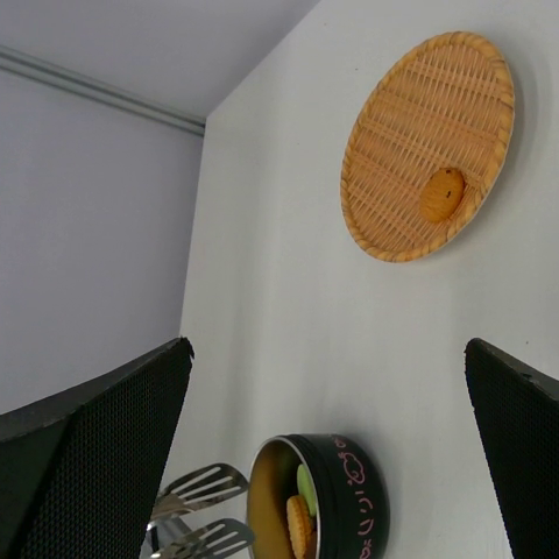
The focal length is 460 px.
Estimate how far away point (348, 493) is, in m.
0.33
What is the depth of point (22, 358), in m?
0.74
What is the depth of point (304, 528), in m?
0.36
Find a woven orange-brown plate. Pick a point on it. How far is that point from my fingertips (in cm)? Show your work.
Where the fingertips would meet: at (325, 345), depth ≈ 14.9 cm
Woven orange-brown plate: at (438, 113), depth ≈ 35.0 cm
Ahead = object depth - fingertip depth = 35.0 - 14.9 = 20.1 cm
Right of the fingertips ≈ 8.2 cm
Down from the fingertips ≈ -15.1 cm
Distance = √(ahead² + right² + down²) = √(20.1² + 8.2² + (-15.1)²) = 26.4 cm
